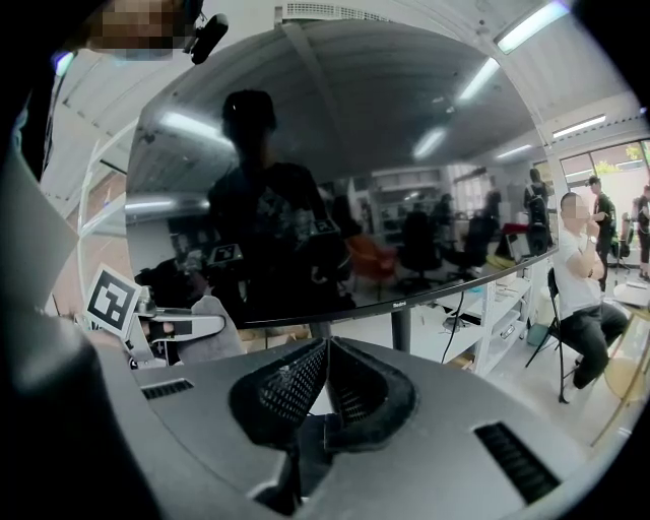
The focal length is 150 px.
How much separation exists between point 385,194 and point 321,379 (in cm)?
21.7

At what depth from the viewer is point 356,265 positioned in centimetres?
20.8

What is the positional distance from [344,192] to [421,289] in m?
0.180

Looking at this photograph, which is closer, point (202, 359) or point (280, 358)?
point (280, 358)

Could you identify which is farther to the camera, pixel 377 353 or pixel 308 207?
pixel 308 207

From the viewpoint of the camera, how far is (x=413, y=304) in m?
0.211

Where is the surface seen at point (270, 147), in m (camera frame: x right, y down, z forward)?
(-0.084, -0.168, 0.181)

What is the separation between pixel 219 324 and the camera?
0.190 m

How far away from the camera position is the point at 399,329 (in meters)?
0.350

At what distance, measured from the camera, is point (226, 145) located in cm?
17.9

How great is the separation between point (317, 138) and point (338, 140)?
0.098 feet

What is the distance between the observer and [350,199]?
0.192 metres

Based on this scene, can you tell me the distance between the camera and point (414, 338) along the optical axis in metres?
0.684

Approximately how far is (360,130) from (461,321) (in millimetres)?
981

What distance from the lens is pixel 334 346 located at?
0.312ft

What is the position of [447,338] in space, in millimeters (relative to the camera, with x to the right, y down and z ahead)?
(592, 371, 604)

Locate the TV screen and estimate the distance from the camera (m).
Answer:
(334,152), 0.181 m

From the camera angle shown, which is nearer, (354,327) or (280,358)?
(280,358)
